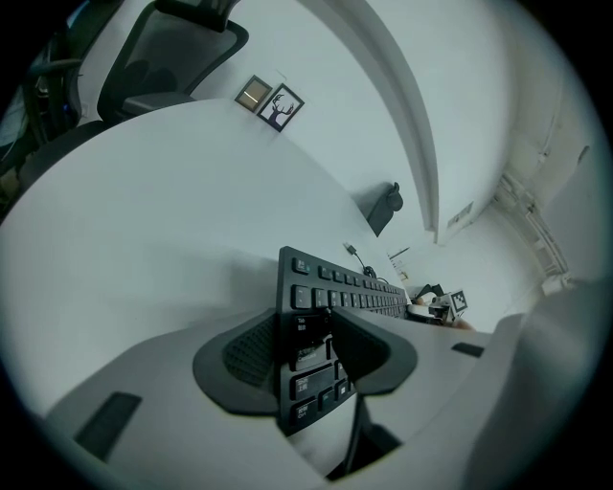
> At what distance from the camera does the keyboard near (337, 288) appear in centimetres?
Approximately 12.0 centimetres
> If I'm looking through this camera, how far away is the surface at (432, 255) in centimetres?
Approximately 208.4 centimetres
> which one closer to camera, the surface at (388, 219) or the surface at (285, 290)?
The surface at (285, 290)
